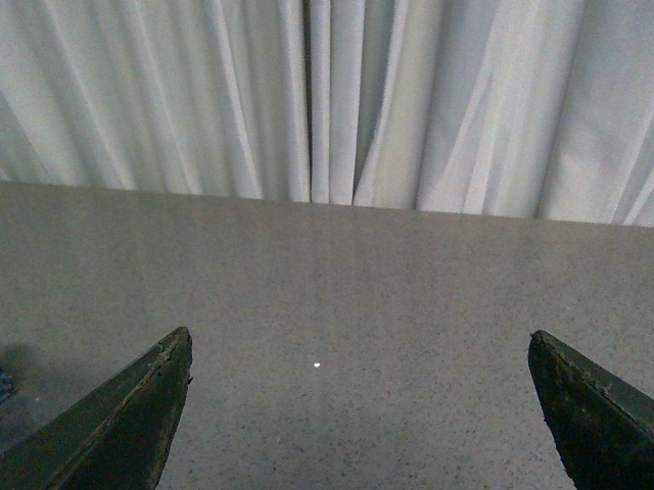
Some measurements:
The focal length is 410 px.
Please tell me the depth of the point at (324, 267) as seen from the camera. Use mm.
~511 mm

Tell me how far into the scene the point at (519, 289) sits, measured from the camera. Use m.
~0.46 m

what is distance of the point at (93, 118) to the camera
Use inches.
~28 in

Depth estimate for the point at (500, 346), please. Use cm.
~38 cm

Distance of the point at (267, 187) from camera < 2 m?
yep

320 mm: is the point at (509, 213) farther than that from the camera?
yep

